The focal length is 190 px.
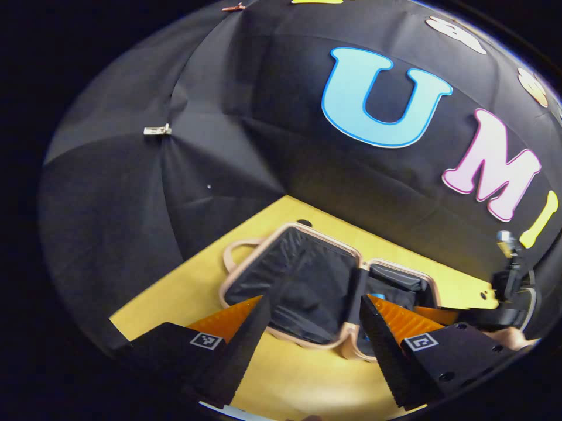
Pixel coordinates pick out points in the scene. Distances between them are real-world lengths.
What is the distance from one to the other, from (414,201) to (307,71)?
541 mm

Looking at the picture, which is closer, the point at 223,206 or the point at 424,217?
the point at 424,217

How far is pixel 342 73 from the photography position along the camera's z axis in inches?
13.88

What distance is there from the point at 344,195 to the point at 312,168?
0.465 ft

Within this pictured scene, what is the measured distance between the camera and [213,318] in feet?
0.33

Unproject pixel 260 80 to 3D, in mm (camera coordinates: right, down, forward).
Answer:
(-95, -460, 460)

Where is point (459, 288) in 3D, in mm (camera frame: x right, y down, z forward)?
(639, 340, 402)

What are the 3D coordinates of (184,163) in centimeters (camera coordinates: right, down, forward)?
(-33.4, -17.6, 56.5)

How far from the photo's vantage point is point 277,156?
0.62 m

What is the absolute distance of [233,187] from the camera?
70.0cm

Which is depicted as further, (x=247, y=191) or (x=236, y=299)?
(x=247, y=191)

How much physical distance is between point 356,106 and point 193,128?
1.635 ft

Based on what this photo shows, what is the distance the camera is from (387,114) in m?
0.37

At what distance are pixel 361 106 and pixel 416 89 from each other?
0.545ft

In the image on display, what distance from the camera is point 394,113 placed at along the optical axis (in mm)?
354

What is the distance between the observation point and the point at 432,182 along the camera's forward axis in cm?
39.8

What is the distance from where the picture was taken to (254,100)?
20.21 inches

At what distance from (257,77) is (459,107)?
0.60 meters

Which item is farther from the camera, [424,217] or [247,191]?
[247,191]

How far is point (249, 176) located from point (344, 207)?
360 millimetres

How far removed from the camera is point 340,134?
1.524 ft

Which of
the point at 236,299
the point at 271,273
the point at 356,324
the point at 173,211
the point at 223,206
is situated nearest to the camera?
the point at 356,324

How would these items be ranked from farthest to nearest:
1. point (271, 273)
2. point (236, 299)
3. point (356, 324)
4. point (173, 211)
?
point (173, 211), point (271, 273), point (236, 299), point (356, 324)
